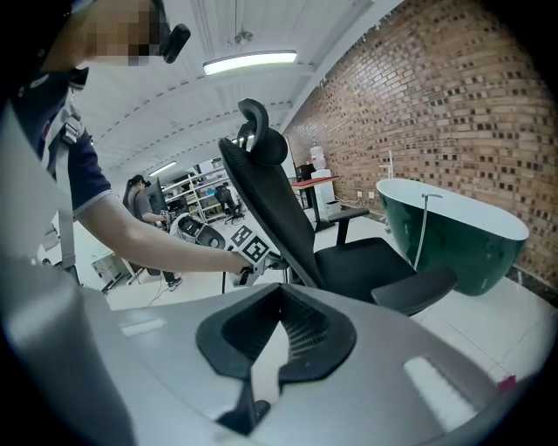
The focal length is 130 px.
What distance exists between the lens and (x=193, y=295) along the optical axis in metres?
1.199

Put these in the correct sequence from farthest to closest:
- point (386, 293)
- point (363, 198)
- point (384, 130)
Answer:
point (363, 198)
point (384, 130)
point (386, 293)

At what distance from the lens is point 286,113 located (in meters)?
3.283

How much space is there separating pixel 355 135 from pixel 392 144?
61.9 centimetres

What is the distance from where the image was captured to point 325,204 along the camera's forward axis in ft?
7.963

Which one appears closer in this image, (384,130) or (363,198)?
(384,130)

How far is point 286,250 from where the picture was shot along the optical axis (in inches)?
10.46

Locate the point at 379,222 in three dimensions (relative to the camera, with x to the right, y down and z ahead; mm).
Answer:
(1439, 40, 1676)

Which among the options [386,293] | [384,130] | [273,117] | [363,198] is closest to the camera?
[386,293]

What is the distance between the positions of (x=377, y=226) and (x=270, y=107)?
3.670 metres

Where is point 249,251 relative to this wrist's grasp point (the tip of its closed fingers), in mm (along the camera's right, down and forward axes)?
(-69, 21, 189)

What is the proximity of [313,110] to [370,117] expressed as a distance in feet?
4.660

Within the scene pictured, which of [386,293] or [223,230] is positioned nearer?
[386,293]

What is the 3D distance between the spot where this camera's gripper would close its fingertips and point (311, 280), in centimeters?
23.2

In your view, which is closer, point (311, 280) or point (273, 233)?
point (273, 233)

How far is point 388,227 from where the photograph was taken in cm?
140.0

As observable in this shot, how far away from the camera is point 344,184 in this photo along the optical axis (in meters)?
2.201

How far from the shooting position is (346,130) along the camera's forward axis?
1.650 m

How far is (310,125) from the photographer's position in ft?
8.054

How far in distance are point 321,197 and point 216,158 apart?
153.25 inches

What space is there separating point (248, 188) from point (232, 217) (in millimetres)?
4006

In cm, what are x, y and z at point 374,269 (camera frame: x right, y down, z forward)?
(41.0, 22.2, 49.1)

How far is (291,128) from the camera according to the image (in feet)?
11.135

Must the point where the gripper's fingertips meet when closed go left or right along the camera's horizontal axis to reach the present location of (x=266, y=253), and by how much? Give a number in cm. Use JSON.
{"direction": "left", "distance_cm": 3.3}

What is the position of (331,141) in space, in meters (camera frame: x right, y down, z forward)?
(0.898, -1.429, 2.092)

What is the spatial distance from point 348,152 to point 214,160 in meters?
4.253

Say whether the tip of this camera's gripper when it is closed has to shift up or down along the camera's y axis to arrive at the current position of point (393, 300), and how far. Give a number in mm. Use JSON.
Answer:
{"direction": "down", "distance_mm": 115}
